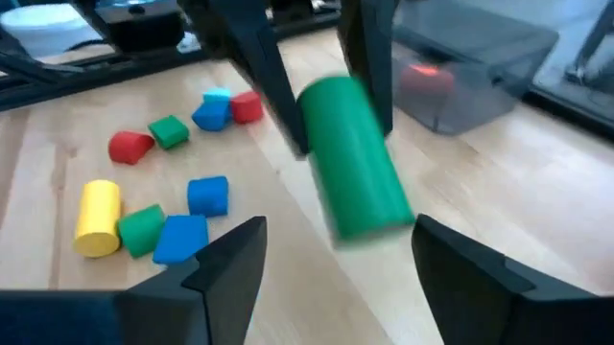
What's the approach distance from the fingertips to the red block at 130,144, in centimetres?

21

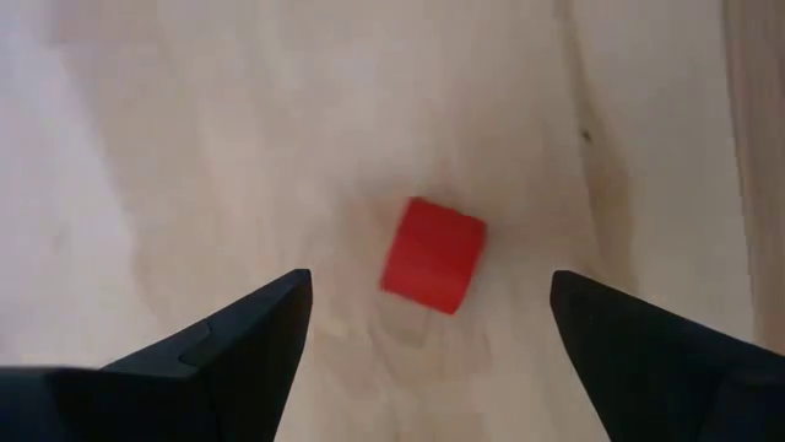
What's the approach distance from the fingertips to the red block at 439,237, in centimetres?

3

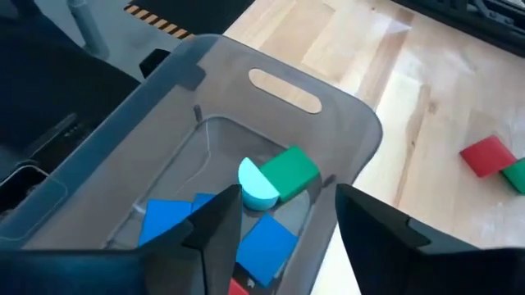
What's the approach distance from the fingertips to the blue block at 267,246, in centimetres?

4

